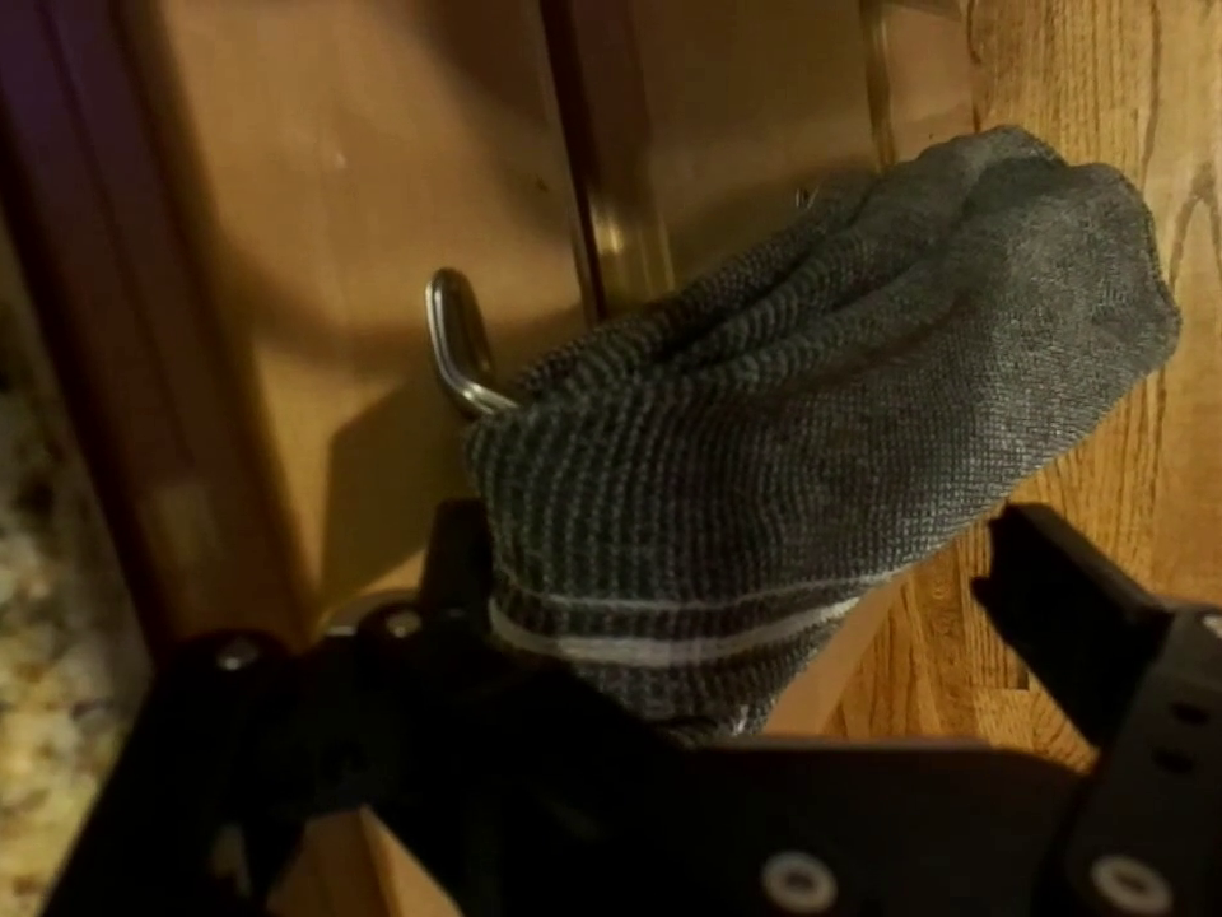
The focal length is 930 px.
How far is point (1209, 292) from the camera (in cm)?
82.8
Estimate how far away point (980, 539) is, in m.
0.989
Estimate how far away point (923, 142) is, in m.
0.598
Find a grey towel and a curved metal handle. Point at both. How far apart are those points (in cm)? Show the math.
Grey towel: pixel (758, 443), depth ≈ 20.7 cm
Curved metal handle: pixel (463, 364), depth ≈ 19.9 cm
Offset across the image ≈ 6.6 cm
Depth offset = 20.7 − 19.9 = 0.8 cm
Distance = √(offset across the image² + depth offset²) = √(6.6² + 0.8²) = 6.6 cm
